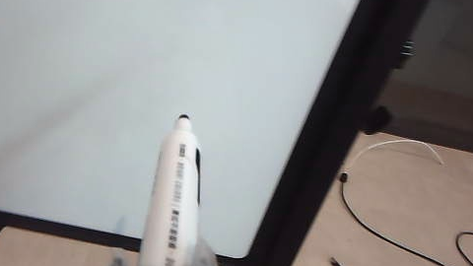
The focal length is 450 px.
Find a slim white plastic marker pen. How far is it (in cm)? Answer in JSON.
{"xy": [169, 239], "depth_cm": 10.3}
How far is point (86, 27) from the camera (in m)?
0.302
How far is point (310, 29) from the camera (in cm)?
29.7
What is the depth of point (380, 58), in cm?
29.1
